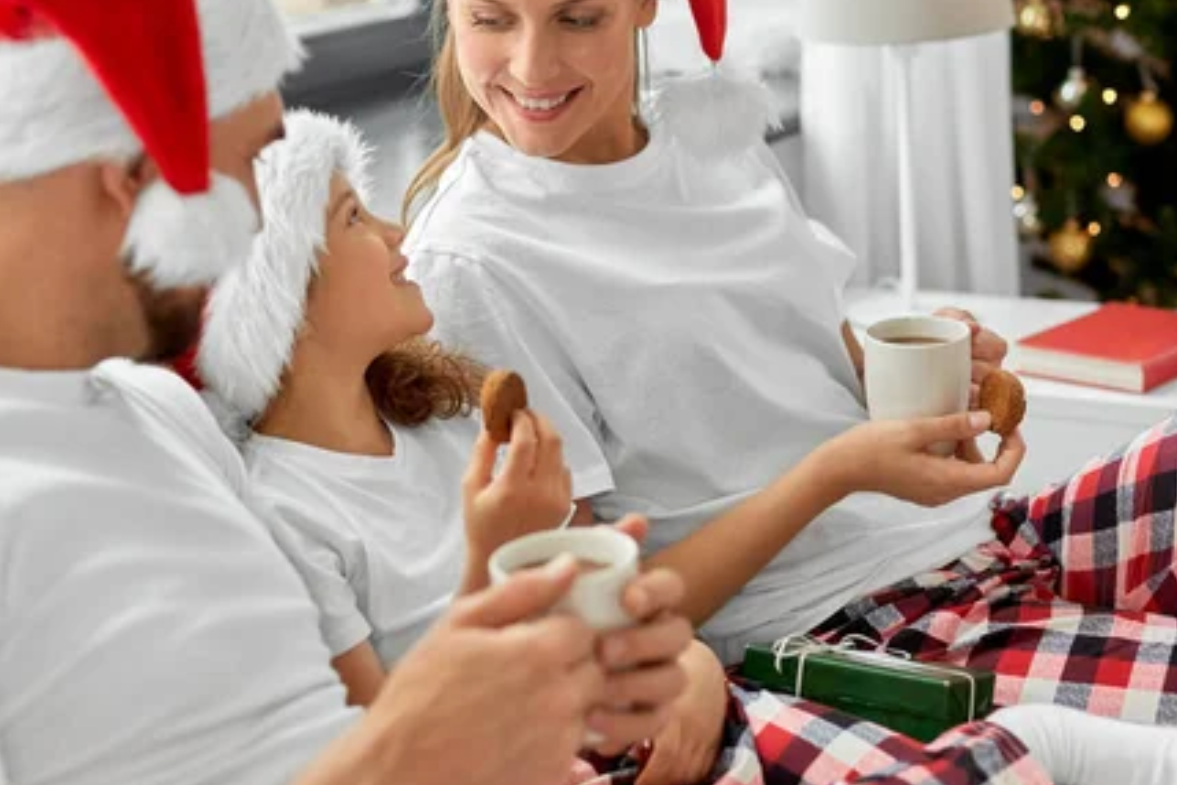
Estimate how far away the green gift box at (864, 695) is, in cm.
163.3
